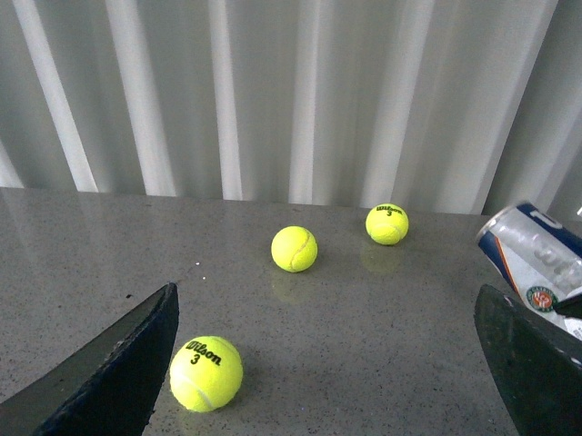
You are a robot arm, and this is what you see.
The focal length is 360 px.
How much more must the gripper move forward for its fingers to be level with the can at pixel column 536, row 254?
Something like 205 mm.

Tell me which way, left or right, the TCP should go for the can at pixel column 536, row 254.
For the can at pixel column 536, row 254, it's right.

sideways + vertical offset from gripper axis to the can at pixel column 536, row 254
Shift 227 mm right and 128 mm down.

